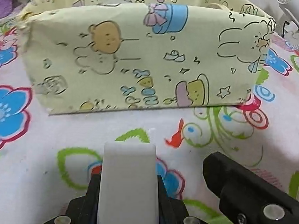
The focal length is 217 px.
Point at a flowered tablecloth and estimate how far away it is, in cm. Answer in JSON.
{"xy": [16, 178], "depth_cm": 15.4}
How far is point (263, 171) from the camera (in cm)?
15.3
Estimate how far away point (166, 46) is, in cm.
14.0
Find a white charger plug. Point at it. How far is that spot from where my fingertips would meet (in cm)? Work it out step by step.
Where the fingertips would meet: at (123, 181), depth ≈ 13.1 cm
White charger plug: at (127, 185), depth ≈ 9.1 cm
Ahead = object depth − fingertip depth = 9.1 − 13.1 = -4.0 cm
Right of the fingertips ≈ 0.2 cm
Down from the fingertips ≈ -0.9 cm
Total distance = √(ahead² + right² + down²) = √((-4.0)² + 0.2² + (-0.9)²) = 4.1 cm
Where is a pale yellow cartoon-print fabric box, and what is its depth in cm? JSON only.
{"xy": [146, 55], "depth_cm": 14.4}
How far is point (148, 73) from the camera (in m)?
0.16
